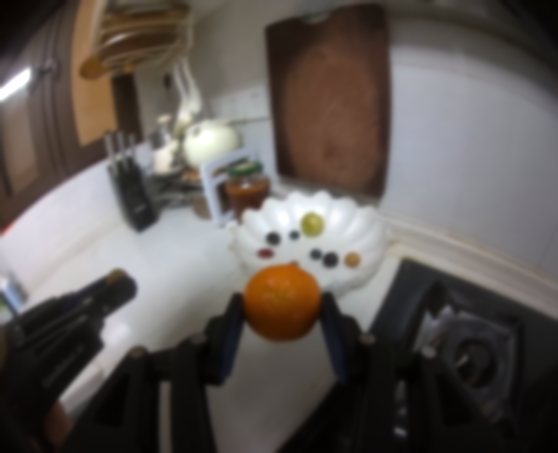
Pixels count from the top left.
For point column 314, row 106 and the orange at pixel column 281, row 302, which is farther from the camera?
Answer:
point column 314, row 106
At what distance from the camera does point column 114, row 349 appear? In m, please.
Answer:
0.247 m
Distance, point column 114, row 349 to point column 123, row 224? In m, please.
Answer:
0.551 m
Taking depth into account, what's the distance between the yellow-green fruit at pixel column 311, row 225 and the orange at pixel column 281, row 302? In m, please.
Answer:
0.331 m
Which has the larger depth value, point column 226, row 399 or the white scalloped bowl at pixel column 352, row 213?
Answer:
the white scalloped bowl at pixel column 352, row 213
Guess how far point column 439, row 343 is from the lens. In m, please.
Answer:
0.204 m
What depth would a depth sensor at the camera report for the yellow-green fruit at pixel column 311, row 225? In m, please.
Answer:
0.421 m
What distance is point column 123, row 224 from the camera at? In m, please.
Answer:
0.641 m
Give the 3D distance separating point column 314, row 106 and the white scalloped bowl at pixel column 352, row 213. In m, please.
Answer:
0.235 m
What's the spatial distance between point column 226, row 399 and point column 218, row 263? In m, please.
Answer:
0.264 m
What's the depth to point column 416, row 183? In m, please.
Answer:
0.338 m
